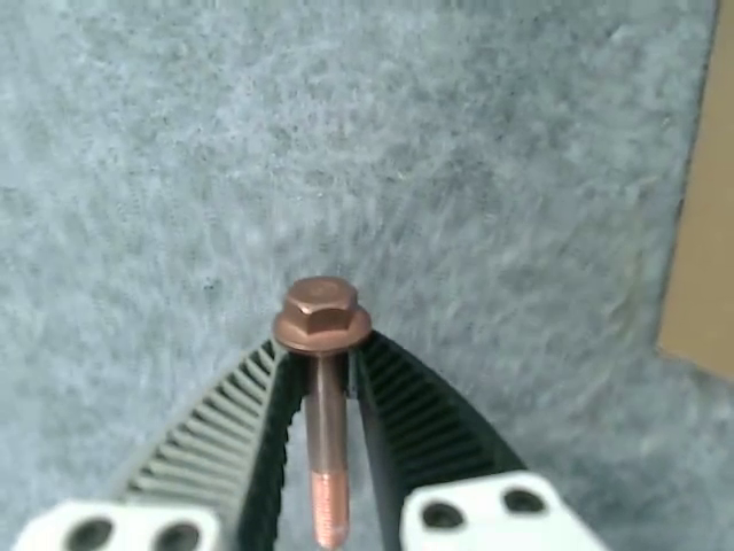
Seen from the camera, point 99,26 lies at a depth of 0.13 meters.
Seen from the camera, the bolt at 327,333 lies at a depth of 0.11 meters.
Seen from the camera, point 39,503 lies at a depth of 0.14 meters.
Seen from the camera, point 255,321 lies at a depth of 0.13 meters.
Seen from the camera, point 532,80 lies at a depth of 0.13 meters.
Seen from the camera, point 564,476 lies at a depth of 0.14 meters.
